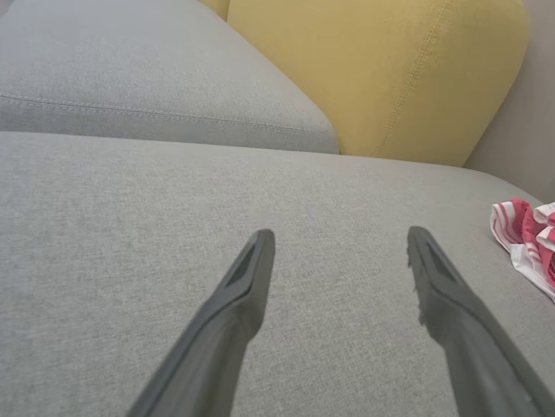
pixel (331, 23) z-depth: 742 mm
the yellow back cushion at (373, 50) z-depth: 620 mm
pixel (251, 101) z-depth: 583 mm
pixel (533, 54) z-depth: 620 mm
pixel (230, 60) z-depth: 716 mm
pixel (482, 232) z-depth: 339 mm
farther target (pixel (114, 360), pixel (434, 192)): pixel (434, 192)
